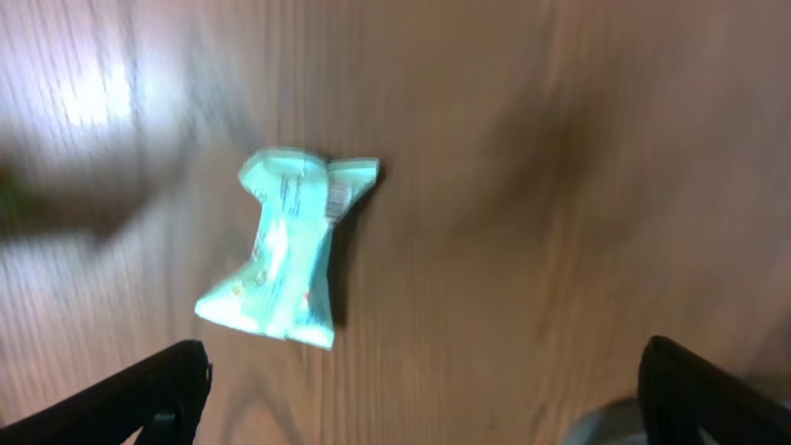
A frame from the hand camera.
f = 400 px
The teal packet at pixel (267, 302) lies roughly 16 centimeters from the fingertips.
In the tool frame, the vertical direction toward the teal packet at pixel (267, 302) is down.
